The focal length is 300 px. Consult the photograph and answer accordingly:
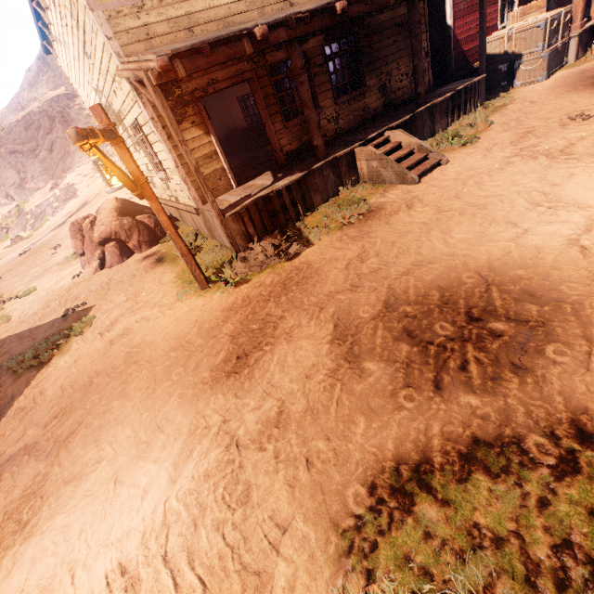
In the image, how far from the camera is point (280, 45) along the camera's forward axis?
7.76m

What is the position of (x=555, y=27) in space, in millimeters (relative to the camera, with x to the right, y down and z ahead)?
(8812, -9192, 10125)

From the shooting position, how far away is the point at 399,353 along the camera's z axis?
3.28 meters

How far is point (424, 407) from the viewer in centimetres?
272

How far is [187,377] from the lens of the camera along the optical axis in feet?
13.5

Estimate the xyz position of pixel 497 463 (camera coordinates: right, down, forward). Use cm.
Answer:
(149, 123, 220)

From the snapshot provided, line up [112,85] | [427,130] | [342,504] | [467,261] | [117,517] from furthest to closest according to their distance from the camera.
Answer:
[427,130]
[112,85]
[467,261]
[117,517]
[342,504]

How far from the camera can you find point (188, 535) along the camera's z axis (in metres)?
2.52

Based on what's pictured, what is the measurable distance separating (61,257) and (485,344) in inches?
680

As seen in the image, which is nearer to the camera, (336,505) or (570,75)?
(336,505)

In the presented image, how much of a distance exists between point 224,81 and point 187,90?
0.92 m

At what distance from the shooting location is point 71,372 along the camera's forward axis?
209 inches

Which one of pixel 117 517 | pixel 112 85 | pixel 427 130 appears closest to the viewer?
pixel 117 517

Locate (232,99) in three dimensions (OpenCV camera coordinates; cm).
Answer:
(-321, -982, 1478)

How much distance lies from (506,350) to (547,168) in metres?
4.65

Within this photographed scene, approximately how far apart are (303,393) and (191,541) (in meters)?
1.58

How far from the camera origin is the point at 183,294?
20.6 ft

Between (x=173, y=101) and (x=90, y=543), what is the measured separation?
26.2 feet

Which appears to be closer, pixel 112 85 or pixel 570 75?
pixel 112 85

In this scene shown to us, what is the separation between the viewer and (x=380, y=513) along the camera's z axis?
2197mm

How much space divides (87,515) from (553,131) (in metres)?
10.6

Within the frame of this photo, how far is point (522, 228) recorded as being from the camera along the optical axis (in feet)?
14.1

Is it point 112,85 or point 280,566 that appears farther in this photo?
point 112,85
